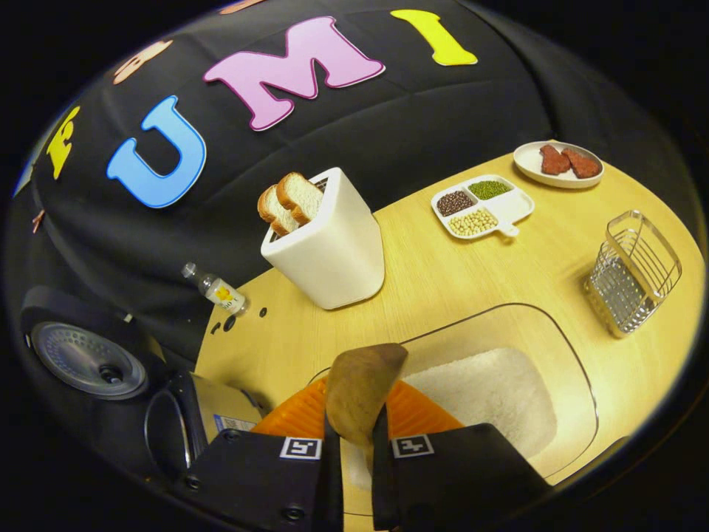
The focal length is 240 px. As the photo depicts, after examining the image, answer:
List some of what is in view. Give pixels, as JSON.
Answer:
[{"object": "clear container", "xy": [566, 355]}]

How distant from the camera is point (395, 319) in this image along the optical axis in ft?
1.009

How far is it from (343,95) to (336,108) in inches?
1.68

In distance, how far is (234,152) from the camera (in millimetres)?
443

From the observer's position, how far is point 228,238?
1.912 ft

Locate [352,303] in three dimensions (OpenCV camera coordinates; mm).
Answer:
(-3, 67, 370)

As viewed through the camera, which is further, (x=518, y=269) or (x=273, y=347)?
(x=273, y=347)

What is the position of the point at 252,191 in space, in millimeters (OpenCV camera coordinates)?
(-251, -210, 520)

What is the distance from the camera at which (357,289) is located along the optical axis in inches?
13.38

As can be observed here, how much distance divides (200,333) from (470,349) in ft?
3.078

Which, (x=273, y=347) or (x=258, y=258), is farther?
(x=258, y=258)

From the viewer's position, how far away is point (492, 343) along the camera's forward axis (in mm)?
212

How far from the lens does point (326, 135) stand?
0.467m

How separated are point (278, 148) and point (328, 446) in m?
0.583

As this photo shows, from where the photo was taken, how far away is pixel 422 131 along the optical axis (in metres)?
0.492

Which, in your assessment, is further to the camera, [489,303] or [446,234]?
[446,234]

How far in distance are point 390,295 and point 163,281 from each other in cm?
73.1

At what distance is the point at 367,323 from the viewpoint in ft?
1.075
